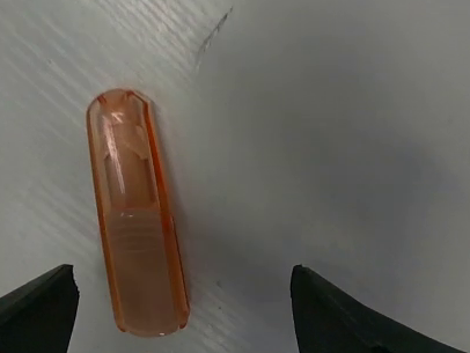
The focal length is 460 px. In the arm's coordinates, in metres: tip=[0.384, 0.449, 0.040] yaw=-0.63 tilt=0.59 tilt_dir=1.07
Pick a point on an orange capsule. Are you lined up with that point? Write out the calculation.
Orange capsule: pixel (137, 223)
Spot straight below the gripper: (185, 264)
Error right in the picture ~ -0.015 m
Error up in the picture ~ 0.016 m
Picture right, in the arm's axes = (cos(yaw), sin(yaw)) = (cos(-0.63), sin(-0.63)) = (0.808, -0.589)
Picture up, in the arm's axes = (-sin(yaw), cos(yaw)) = (0.589, 0.808)
Move = error right * picture right + error up * picture up = -0.015 * (0.808, -0.589) + 0.016 * (0.589, 0.808) = (-0.003, 0.022) m
Goal = tip + move = (0.384, 0.449) + (-0.003, 0.022) = (0.381, 0.471) m
Length of the move = sqrt((-0.003)**2 + 0.022**2) = 0.022 m
Lined up (within 0.02 m)? 0.022 >= 0.02, so no
